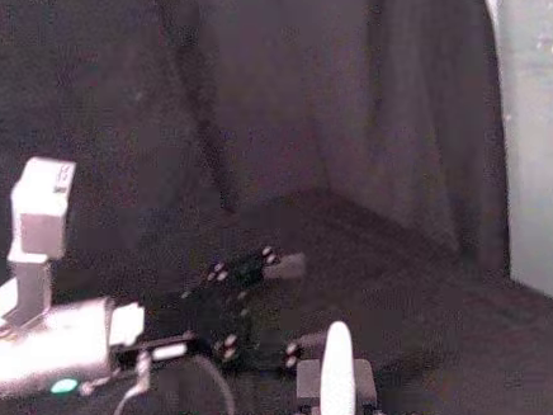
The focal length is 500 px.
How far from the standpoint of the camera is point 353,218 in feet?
2.47

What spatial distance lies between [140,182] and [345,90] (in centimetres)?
36.9

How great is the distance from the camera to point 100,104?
73.6 centimetres

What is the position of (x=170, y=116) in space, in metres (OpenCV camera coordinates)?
(-0.164, -0.142, 0.778)

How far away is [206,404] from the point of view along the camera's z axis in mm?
464

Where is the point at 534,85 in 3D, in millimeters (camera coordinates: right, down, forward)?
(409, -193, 763)

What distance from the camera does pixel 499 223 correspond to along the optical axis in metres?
0.89

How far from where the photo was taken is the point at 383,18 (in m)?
0.79

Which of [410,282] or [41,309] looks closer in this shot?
[41,309]

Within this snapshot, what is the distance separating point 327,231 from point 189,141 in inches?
10.47

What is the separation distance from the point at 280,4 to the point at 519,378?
1.996 feet

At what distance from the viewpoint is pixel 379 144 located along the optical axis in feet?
2.88

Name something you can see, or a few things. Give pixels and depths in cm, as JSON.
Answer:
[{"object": "spoon handle", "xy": [335, 387], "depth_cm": 13.8}]

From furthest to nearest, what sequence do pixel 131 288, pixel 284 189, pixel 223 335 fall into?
pixel 284 189
pixel 131 288
pixel 223 335

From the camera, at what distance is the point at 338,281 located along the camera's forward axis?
605 mm

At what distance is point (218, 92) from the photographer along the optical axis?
791mm

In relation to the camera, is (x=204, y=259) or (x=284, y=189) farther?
(x=284, y=189)

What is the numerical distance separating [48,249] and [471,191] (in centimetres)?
75.7
